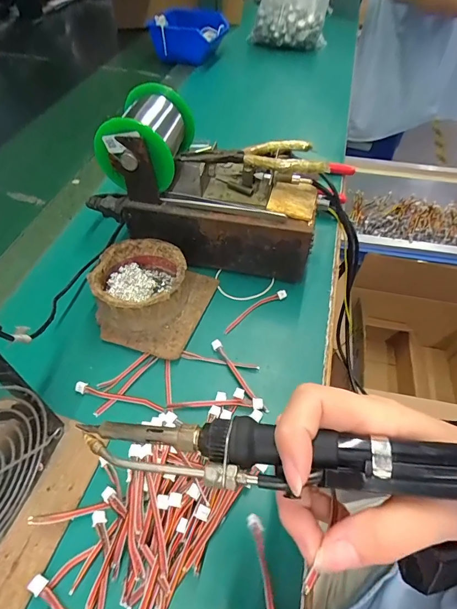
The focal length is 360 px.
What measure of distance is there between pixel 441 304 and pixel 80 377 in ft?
3.46

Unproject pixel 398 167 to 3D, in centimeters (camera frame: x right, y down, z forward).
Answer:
(55.5, -44.8, 118.6)

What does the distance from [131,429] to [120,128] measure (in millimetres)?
238

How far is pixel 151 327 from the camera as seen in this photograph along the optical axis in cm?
32.3

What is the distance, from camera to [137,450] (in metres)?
0.25

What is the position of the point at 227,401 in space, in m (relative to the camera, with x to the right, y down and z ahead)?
(-0.001, 0.076, 0.287)

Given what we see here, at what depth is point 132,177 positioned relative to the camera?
32.0 cm

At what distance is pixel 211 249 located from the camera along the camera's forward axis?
357 mm

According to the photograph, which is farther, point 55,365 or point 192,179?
point 192,179

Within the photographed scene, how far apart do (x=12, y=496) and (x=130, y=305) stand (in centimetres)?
14.9

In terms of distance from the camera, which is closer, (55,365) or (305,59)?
(55,365)

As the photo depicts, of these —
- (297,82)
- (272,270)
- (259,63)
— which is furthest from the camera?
(297,82)

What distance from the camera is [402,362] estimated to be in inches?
46.97

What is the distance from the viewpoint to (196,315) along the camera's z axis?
0.34m

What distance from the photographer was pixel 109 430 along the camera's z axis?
0.18m

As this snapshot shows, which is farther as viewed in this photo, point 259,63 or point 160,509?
point 259,63

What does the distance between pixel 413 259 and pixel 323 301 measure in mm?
664

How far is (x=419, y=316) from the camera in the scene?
3.577 feet

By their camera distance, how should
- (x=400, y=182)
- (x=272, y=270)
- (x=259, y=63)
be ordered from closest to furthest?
1. (x=272, y=270)
2. (x=259, y=63)
3. (x=400, y=182)

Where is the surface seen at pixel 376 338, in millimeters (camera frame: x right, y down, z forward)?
(474, 110, 1167)

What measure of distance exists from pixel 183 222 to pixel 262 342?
0.437 ft

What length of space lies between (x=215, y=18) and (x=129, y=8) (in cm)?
26.1

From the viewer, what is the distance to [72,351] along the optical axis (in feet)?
1.05
